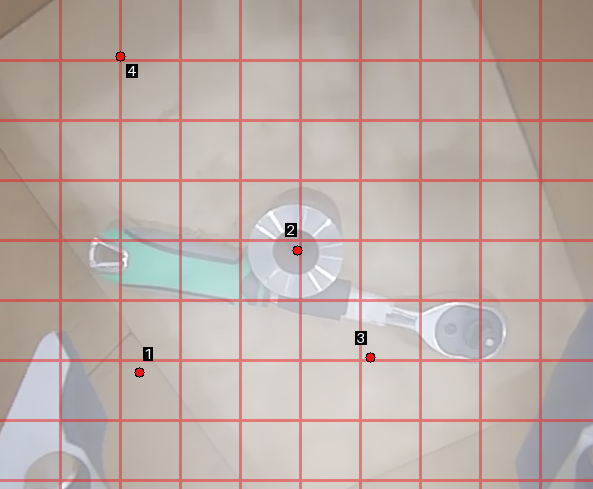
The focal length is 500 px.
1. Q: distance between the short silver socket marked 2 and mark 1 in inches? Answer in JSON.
{"result_in": 4.3}
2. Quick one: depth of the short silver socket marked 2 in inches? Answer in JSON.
{"result_in": 8.9}
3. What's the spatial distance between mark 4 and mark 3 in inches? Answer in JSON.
{"result_in": 7.4}
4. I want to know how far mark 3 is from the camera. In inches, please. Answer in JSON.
{"result_in": 10.4}
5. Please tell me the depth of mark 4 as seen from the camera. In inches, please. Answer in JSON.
{"result_in": 9.3}
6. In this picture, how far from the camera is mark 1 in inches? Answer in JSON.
{"result_in": 10.4}
